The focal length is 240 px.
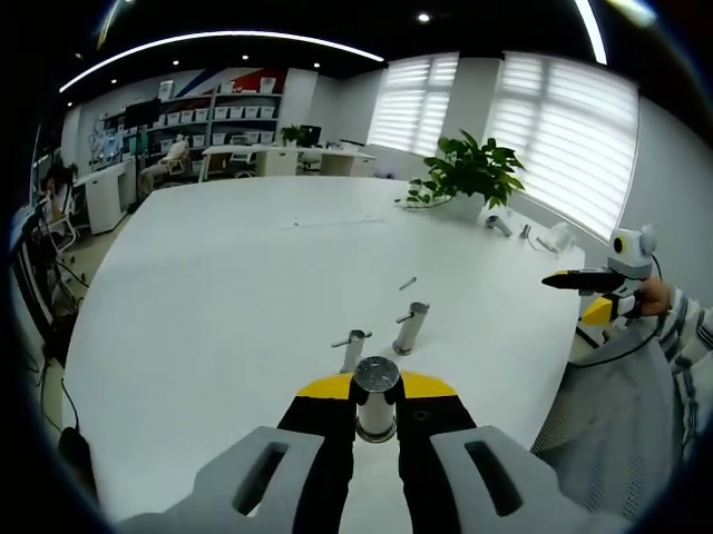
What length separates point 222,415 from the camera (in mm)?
149

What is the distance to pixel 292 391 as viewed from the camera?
0.20 metres

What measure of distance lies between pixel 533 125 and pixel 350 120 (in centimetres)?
375.4

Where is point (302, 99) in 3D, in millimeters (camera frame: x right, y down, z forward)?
(-1559, -3871, 4076)

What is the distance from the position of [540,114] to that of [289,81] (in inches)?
191.35

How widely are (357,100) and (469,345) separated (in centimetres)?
525.8

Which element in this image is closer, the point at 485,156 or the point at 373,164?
the point at 485,156

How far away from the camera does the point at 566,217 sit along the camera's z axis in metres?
1.65

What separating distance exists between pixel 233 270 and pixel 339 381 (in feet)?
1.03

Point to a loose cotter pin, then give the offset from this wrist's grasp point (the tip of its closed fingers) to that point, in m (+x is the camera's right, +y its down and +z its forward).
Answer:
(409, 284), offset (0.060, -0.038, 0.280)

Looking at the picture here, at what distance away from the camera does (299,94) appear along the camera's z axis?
3.96m

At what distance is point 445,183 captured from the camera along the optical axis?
0.80 m

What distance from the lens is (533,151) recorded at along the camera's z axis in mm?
1788

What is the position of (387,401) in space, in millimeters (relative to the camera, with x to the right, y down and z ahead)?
(7, 58, 95)

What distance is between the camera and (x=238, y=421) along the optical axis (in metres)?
0.15

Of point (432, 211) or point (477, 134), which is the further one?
point (477, 134)

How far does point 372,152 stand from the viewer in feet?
12.78

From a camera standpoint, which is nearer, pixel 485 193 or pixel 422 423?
pixel 422 423
